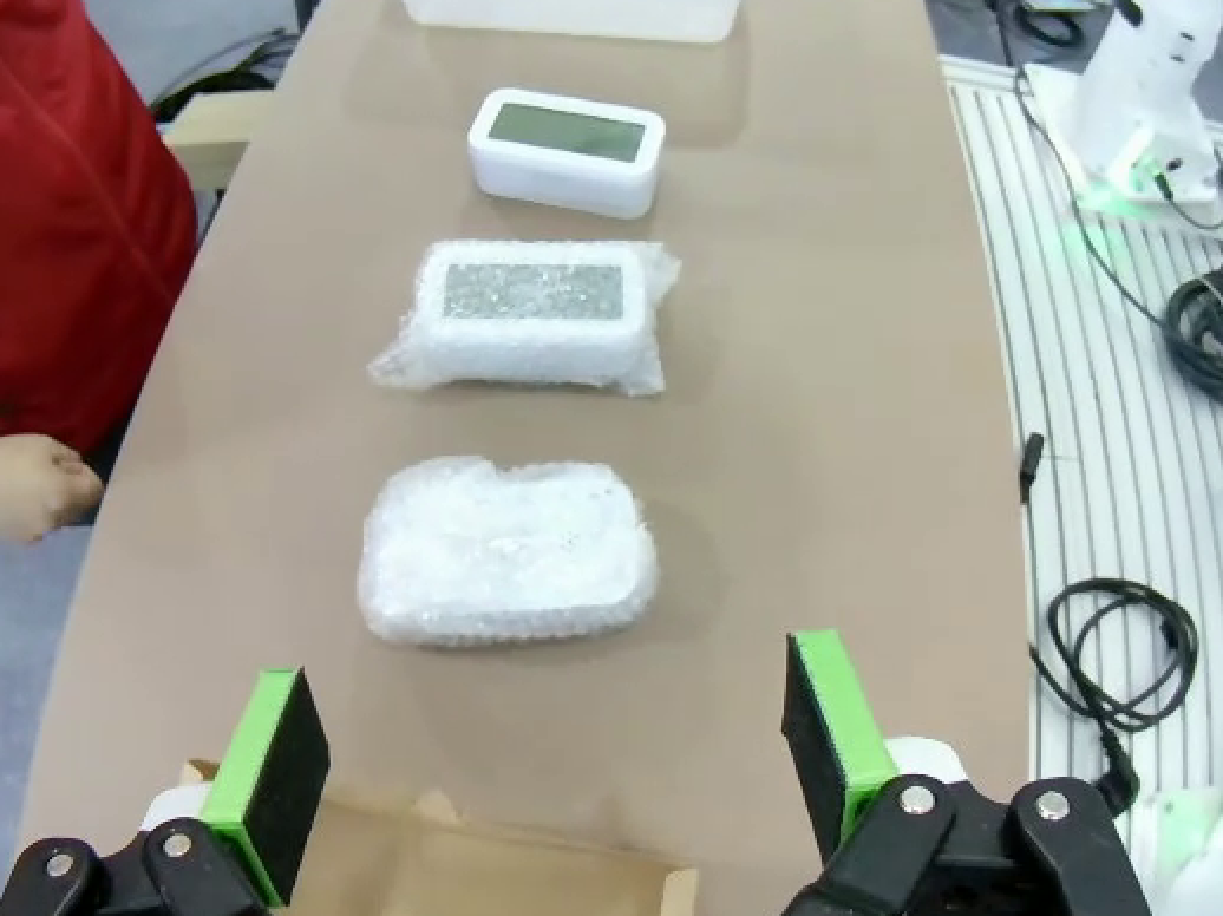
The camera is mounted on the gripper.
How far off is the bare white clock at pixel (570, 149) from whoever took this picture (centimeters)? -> It's 58.3cm away.
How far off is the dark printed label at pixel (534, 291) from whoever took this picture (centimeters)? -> It's 51.6cm away.
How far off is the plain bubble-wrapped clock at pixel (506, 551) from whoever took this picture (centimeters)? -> It's 43.5cm away.
